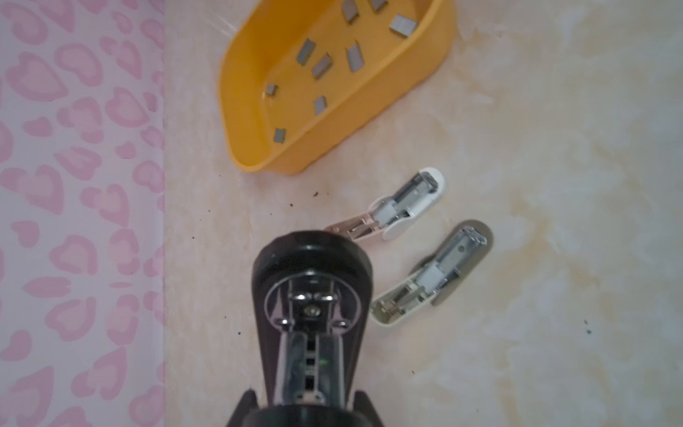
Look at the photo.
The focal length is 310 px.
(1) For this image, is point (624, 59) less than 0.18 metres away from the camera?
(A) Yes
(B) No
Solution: (B)
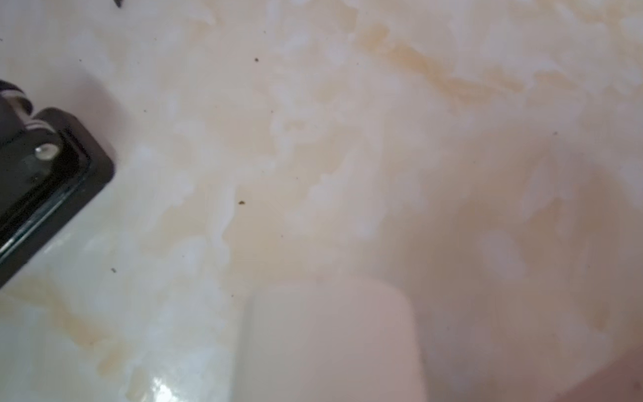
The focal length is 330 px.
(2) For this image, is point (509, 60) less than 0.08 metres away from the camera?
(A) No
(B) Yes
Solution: (A)
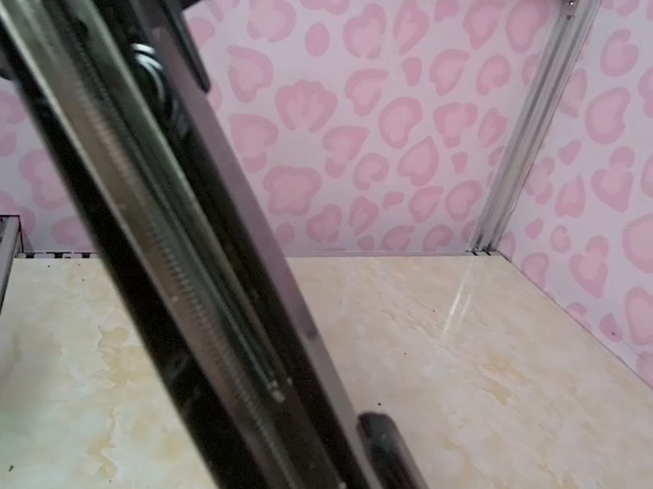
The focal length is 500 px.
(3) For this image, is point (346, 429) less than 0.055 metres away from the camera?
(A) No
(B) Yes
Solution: (A)
